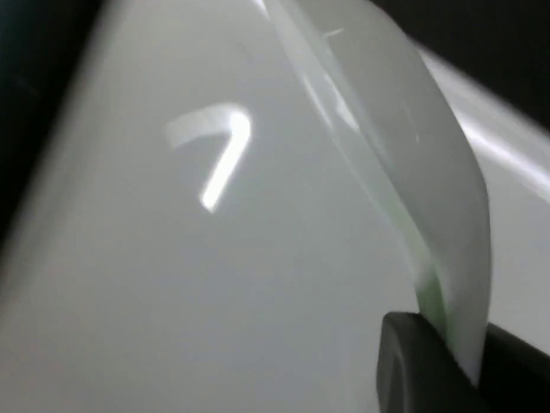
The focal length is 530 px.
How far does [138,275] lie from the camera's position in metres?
0.220

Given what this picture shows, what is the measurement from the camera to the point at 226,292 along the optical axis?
21.9 centimetres

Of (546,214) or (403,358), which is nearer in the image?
(403,358)

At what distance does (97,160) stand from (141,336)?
7.6 cm

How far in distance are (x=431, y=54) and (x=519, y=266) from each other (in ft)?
0.291

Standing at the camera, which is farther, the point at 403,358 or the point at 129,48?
the point at 129,48

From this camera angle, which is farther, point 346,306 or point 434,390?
point 346,306

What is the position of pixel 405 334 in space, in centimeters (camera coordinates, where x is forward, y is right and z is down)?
(10.7, 2.5, 2.5)

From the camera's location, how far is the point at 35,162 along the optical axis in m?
0.220

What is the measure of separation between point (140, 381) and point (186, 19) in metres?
0.149

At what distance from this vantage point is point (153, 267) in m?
0.220

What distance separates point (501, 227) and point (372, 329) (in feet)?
0.210

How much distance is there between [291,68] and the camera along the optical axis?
215 millimetres

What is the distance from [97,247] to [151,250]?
2.3cm

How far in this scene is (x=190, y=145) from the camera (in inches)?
8.52

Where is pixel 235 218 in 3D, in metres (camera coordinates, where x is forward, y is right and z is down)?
(0.218, -0.016, 0.005)

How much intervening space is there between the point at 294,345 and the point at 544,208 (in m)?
0.111

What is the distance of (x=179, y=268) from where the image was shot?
21.9 centimetres

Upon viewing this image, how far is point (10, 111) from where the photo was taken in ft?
0.704

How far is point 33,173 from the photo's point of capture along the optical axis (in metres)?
0.220

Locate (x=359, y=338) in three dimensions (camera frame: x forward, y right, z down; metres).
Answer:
(0.217, 0.034, 0.053)
